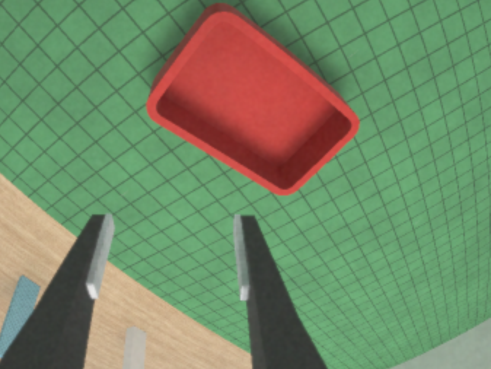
The off-center distance of the tray at pixel (249, 102) from the gripper centerline is 47 mm to the right.
Compared with the fingertips, pixel (443, 79) sits off to the side by 218 mm to the right.
Along the tool axis, the tray at pixel (249, 102) sits beyond the tool tip by 152 mm.
